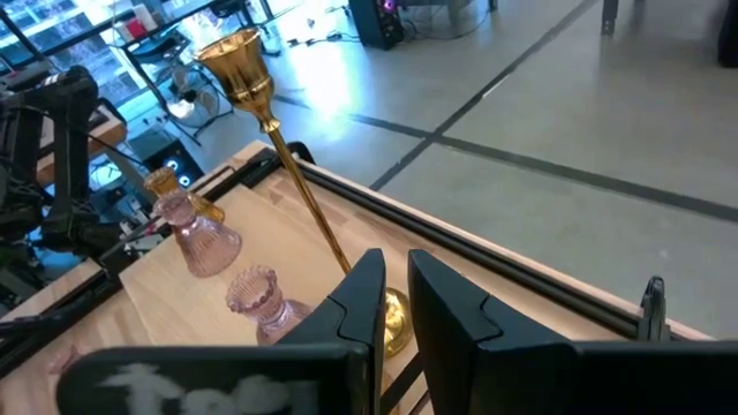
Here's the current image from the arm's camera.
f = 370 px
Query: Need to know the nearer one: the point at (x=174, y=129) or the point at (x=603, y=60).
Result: The point at (x=603, y=60).
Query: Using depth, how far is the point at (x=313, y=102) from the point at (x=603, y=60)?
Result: Approximately 219 cm.
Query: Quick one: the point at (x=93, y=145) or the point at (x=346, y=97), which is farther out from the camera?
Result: The point at (x=346, y=97).
